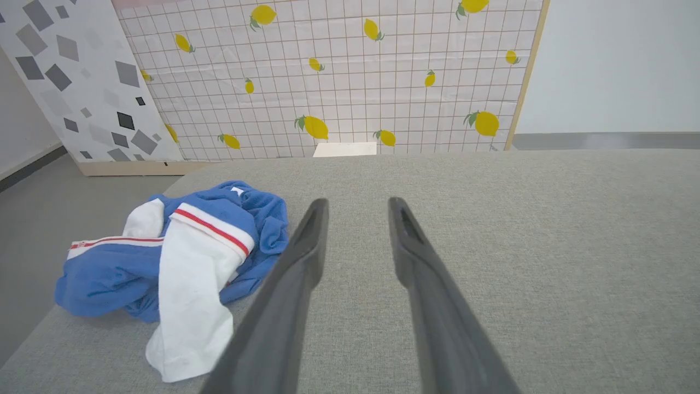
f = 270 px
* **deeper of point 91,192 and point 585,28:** point 91,192
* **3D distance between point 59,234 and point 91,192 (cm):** 25
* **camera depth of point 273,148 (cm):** 102
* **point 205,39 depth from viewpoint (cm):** 81
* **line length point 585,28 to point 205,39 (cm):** 127
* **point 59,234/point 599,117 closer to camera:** point 59,234
